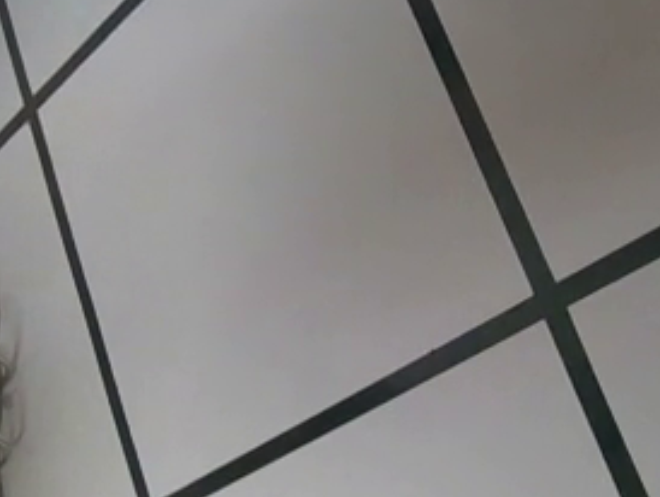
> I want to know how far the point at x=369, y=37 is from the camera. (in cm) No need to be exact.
About 17 centimetres.
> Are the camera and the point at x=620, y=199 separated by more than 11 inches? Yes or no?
No
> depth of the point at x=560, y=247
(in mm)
Maybe 141 millimetres.
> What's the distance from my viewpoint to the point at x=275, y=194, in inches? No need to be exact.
It's 7 inches away.
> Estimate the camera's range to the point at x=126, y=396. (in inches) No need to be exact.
About 8 inches from the camera.
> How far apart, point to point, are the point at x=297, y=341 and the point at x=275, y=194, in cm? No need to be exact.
3 centimetres
